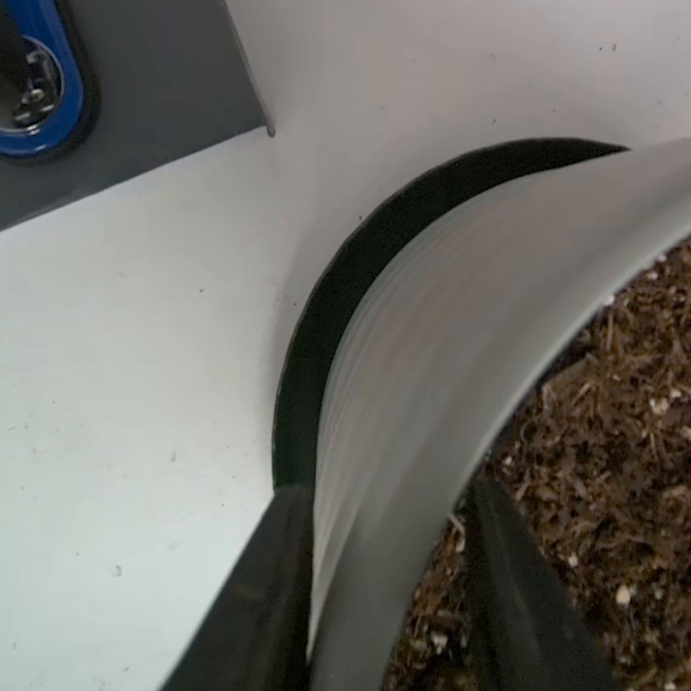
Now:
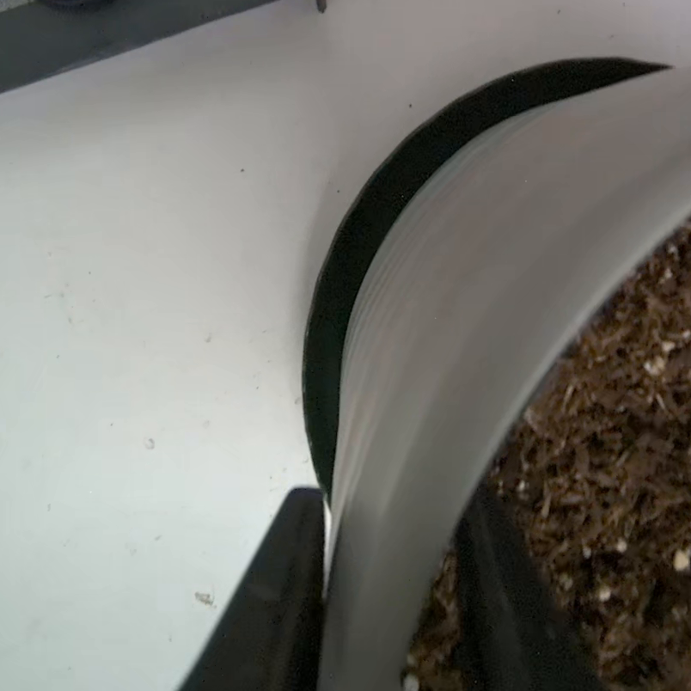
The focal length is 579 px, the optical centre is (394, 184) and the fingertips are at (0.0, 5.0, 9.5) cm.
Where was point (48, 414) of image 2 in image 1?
[13, 549]
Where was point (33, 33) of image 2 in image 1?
out of view
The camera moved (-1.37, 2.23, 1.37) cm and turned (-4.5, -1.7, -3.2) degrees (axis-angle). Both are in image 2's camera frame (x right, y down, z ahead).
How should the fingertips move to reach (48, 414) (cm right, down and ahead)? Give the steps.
In image 1: (13, 549)
Lens distortion: small, but non-square pixels can throw off triangulation
Estimated depth ≈ 22.3 cm
Right of the camera ≈ -13.3 cm
Down from the camera ≈ 8.3 cm
Offset = (right, down, depth) − fingertips = (-13.3, 8.3, 22.3) − (0.0, 5.0, 9.5) = (-13.3, 3.3, 12.8) cm
Between the fingers? no
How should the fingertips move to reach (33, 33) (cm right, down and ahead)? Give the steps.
In image 1: out of view, so can't triangulate
Estimated depth ≈ 17.6 cm
Right of the camera ≈ -11.0 cm
Down from the camera ≈ -4.3 cm
Offset = (right, down, depth) − fingertips = (-11.0, -4.3, 17.6) − (0.0, 5.0, 9.5) = (-11.0, -9.3, 8.1) cm
Between the fingers? no
